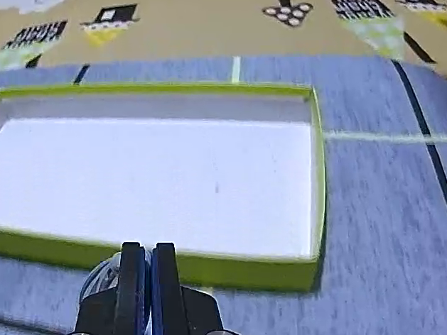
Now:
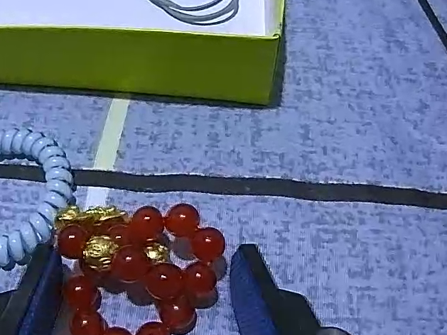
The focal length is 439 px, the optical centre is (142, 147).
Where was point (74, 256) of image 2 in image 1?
out of view
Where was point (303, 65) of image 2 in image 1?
[338, 254]
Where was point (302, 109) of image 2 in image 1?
[334, 293]
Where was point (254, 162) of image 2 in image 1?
out of view
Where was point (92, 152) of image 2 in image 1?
hidden
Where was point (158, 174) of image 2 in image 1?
out of view
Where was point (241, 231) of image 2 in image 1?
out of view
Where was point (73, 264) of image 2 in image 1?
out of view
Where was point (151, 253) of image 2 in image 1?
out of view
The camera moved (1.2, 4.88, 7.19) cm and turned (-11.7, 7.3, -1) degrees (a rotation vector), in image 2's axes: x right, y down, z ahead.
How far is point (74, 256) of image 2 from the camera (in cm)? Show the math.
Match in image 1: out of view, so can't triangulate
Depth by eye ~ 11.5 cm
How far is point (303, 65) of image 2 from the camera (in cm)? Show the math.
Match in image 1: (338, 254)
Lens distortion: too large to triangulate
Depth by eye ~ 17.3 cm
